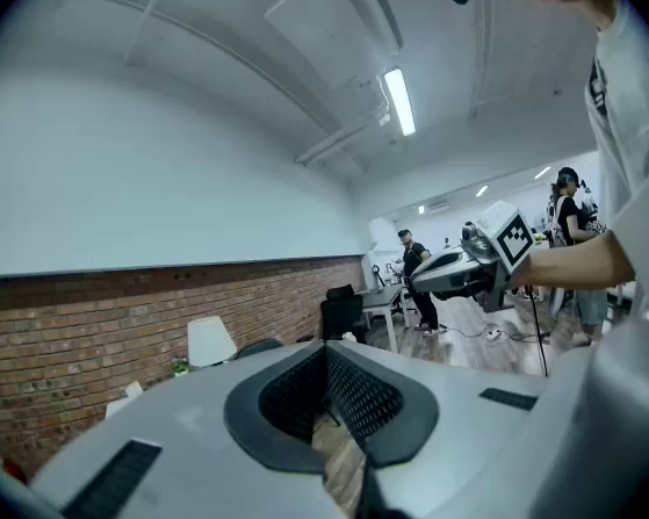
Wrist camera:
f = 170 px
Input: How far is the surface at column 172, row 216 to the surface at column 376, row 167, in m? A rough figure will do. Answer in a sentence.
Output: distance from the surface at column 172, row 216 to the surface at column 376, row 167 is roughly 3.57 m
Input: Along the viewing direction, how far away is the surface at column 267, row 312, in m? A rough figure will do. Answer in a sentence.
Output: Measured from the camera, the surface at column 267, row 312 is 1.44 m away.
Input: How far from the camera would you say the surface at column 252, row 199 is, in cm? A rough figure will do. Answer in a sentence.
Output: Along the camera's viewing axis, the surface at column 252, row 199 is 141 cm out.
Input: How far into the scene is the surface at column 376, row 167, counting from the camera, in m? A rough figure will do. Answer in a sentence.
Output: In camera coordinates, the surface at column 376, row 167 has a depth of 3.30 m.
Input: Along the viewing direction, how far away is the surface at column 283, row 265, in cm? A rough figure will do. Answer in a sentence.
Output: Seen from the camera, the surface at column 283, row 265 lies at a depth of 176 cm.
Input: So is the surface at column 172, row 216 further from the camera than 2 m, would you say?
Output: no
